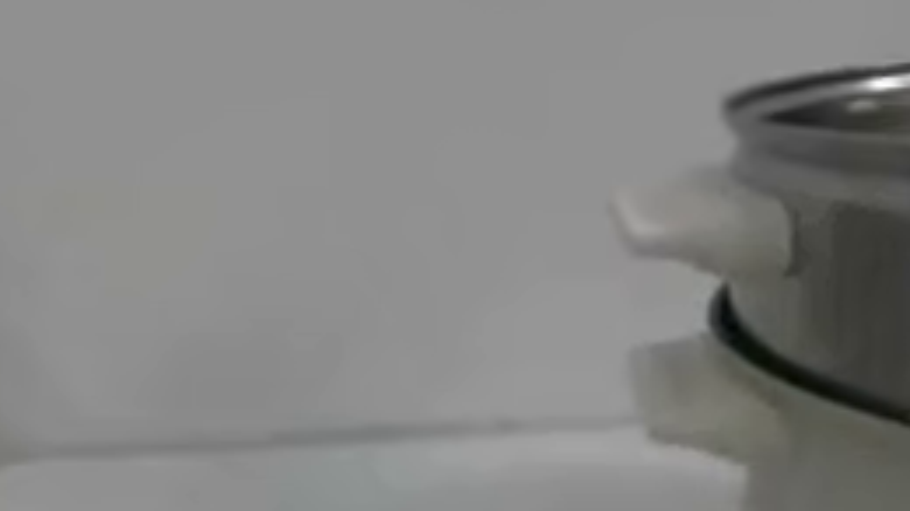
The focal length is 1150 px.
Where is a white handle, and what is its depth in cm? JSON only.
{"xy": [698, 218], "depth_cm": 34.0}
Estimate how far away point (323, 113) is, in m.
0.67
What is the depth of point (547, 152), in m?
0.67
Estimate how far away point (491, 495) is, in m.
0.62
